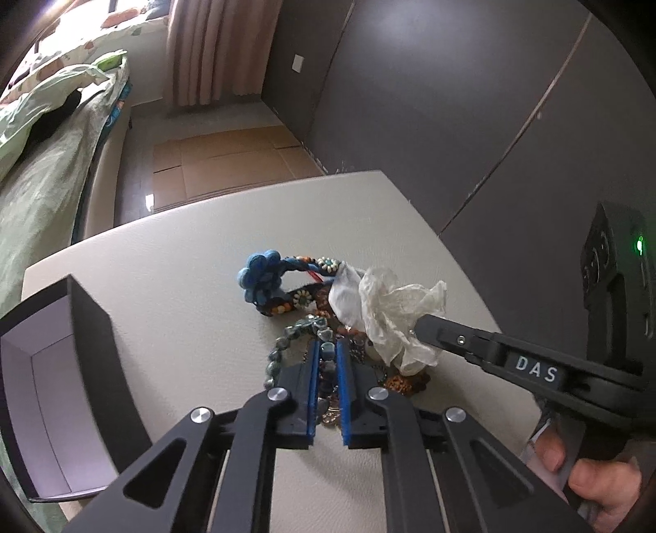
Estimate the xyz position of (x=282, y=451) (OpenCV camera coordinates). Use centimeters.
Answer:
(-2.7, 10.0, 12.1)

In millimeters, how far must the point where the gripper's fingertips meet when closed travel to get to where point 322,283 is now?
54

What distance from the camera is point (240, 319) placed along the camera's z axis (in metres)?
0.157

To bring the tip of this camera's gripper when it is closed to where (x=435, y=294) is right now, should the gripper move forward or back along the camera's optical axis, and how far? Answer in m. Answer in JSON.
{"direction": "forward", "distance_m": 0.019}

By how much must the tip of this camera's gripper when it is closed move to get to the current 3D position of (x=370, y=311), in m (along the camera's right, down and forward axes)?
(0.023, -0.018, 0.006)

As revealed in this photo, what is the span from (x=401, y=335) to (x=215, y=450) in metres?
0.110

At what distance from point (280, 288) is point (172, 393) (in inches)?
3.96

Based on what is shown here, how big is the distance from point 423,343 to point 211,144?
1.179m

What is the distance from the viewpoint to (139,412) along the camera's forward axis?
10.5cm

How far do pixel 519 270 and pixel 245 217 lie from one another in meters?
0.580

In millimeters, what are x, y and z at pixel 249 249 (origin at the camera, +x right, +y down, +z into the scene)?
(-60, -24, 185)

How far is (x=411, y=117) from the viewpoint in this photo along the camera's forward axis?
0.566 meters

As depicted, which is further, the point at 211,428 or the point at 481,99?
the point at 481,99

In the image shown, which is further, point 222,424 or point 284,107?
point 284,107

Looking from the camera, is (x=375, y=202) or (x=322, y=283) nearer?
(x=322, y=283)

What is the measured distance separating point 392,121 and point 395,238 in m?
0.598

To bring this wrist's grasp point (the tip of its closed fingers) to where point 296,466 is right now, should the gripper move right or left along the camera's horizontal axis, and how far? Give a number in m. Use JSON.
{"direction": "left", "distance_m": 0.018}

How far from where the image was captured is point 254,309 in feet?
0.535

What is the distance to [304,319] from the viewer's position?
15.7cm

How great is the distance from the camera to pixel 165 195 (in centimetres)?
73.1

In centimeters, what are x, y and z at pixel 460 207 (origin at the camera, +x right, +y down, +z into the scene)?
(33.5, -18.6, 55.6)

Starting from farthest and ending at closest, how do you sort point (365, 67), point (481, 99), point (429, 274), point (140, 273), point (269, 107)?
point (269, 107)
point (365, 67)
point (481, 99)
point (429, 274)
point (140, 273)

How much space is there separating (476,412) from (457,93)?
25.55 inches

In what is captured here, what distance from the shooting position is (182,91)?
0.895 m

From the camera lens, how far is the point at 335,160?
915 millimetres

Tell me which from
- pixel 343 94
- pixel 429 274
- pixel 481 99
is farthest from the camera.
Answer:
pixel 343 94

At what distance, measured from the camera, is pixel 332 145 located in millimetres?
898
